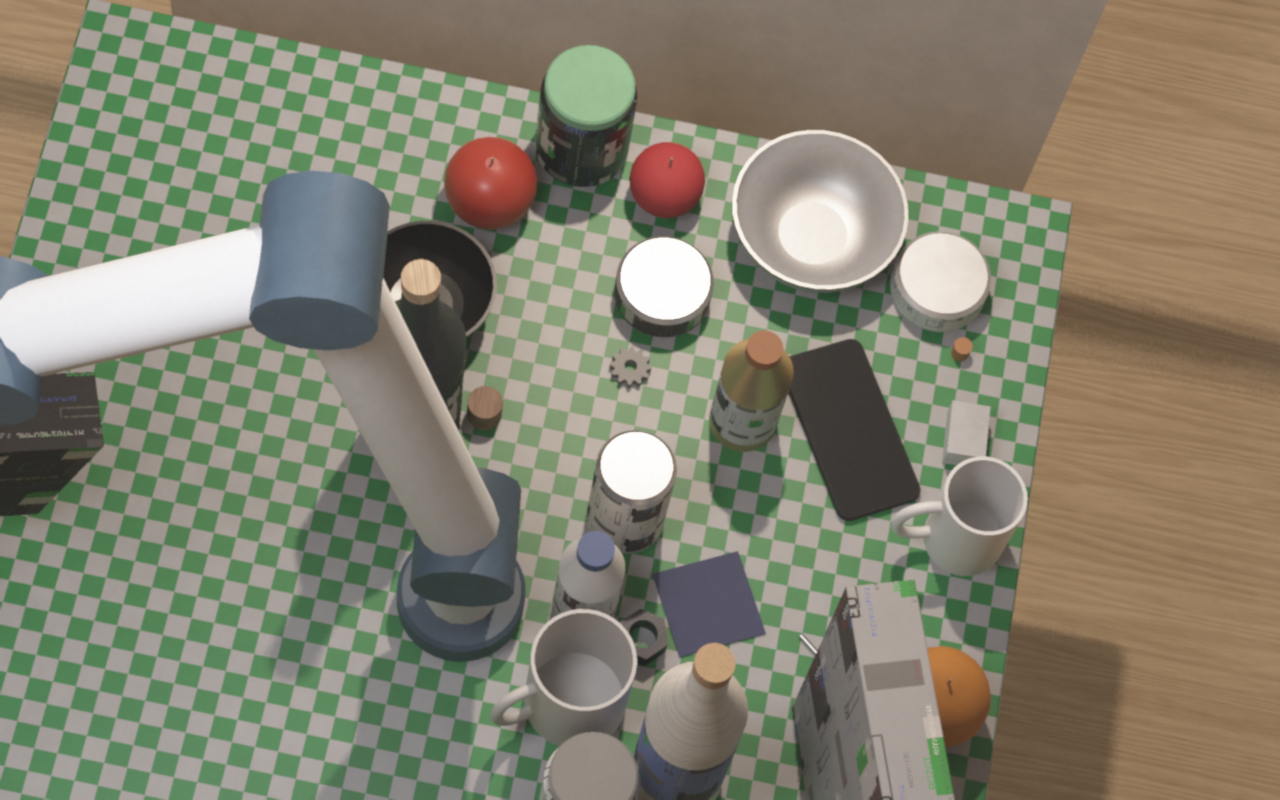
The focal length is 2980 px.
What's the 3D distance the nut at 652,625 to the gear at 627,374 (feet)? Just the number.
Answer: 0.8
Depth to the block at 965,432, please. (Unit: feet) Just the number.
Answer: 8.4
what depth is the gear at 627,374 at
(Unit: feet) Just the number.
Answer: 8.4
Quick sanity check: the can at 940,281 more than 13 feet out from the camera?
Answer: Nope.
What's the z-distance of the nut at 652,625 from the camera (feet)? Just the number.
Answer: 8.1
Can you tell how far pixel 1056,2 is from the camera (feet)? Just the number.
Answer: 9.3
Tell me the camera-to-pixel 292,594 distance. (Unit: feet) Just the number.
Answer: 8.1
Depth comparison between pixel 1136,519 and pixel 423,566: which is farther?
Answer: pixel 1136,519
